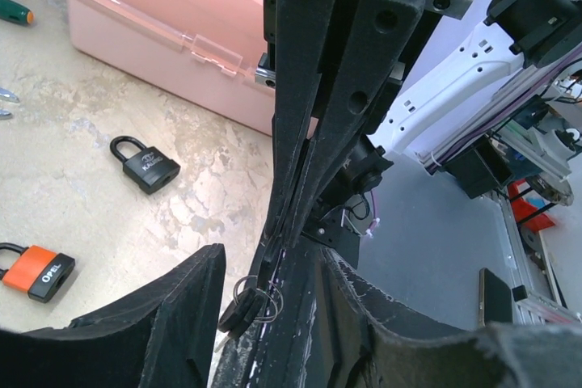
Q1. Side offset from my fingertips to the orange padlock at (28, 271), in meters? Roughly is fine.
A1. 0.23 m left

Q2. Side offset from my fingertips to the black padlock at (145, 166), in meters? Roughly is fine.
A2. 0.17 m left

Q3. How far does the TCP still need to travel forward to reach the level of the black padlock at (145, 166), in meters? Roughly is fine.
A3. 0.24 m

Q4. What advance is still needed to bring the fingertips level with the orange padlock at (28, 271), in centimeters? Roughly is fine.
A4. 8 cm

